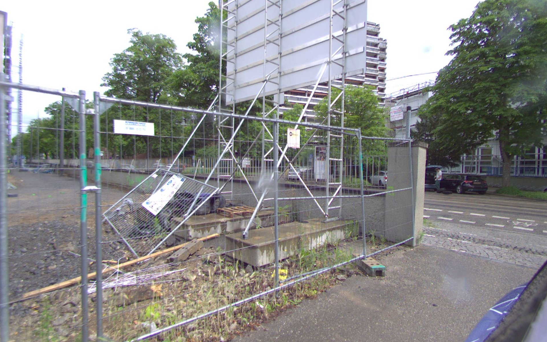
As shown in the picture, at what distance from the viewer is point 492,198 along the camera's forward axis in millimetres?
17214

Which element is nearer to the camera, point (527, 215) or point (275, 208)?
point (275, 208)

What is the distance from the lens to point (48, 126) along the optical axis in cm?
4537

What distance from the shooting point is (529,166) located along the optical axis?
26240 mm

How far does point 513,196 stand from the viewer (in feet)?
61.4

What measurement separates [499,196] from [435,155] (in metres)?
9.69

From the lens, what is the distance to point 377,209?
604 centimetres

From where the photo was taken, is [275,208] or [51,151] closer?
[275,208]

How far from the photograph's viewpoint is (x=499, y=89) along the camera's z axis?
1815cm

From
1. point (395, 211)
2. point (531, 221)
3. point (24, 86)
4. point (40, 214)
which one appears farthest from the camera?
point (531, 221)

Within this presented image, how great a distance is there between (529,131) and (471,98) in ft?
21.6

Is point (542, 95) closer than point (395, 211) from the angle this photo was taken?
No

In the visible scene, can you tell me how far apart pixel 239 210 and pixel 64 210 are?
6.16 m

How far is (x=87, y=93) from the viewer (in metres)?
2.05

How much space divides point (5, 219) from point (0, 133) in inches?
2577

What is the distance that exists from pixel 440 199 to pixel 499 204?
2.45 m

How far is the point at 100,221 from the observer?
7.10m

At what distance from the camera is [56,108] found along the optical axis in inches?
1777

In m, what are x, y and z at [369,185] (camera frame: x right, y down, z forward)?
(2.11, 0.29, 6.28)

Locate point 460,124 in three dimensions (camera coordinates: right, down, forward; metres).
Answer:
(15.35, -3.64, 23.65)

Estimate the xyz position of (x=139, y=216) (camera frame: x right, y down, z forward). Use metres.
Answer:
(-3.46, 1.13, 7.32)

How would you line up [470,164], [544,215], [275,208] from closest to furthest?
[275,208], [544,215], [470,164]

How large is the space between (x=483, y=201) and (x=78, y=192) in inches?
818
